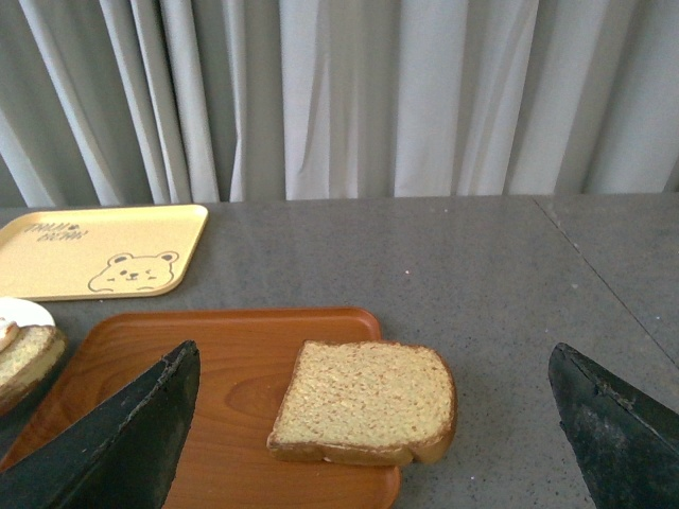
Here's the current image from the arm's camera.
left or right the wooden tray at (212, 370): Left.
